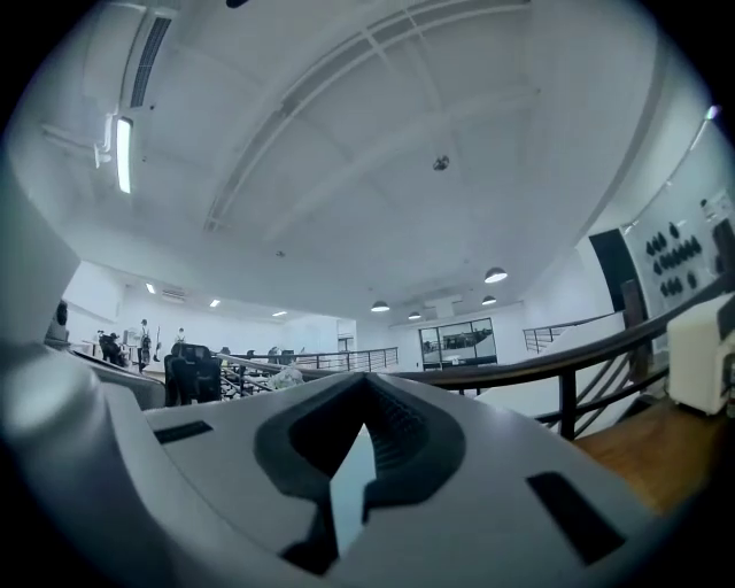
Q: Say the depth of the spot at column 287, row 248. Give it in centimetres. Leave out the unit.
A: 383.9
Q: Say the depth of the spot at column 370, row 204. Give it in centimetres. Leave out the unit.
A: 287.2
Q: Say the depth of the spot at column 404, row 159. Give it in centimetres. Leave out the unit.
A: 206.5
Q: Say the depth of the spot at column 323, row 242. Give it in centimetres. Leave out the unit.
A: 374.1
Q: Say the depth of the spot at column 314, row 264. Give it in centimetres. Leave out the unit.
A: 434.9
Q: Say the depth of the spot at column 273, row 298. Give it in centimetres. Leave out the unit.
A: 376.2
